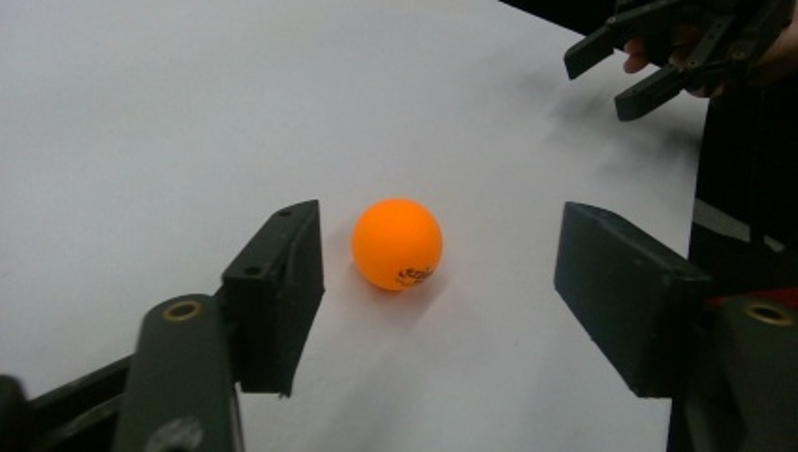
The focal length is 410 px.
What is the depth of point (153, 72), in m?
0.269
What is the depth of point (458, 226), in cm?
22.7
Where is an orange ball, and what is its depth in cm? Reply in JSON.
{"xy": [396, 243], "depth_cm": 16.6}
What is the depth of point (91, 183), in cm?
19.8
